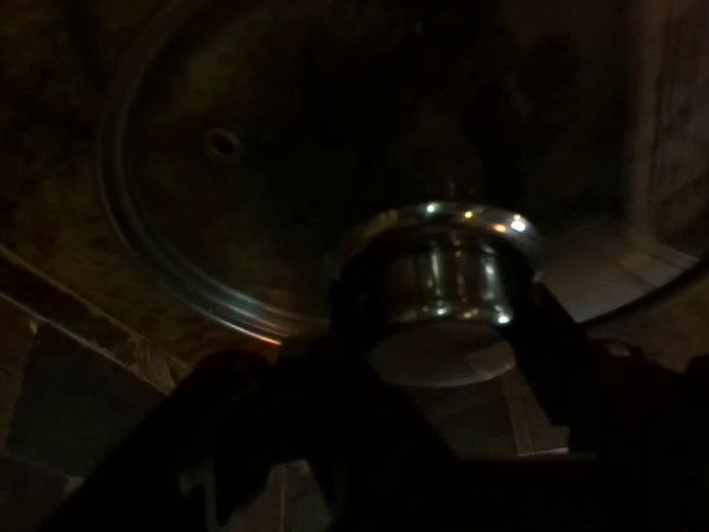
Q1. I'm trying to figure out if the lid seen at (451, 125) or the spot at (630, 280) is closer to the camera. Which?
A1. lid seen at (451, 125)

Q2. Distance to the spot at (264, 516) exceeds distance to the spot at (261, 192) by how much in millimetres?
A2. 156

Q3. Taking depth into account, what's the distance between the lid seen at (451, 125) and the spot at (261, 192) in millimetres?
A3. 58

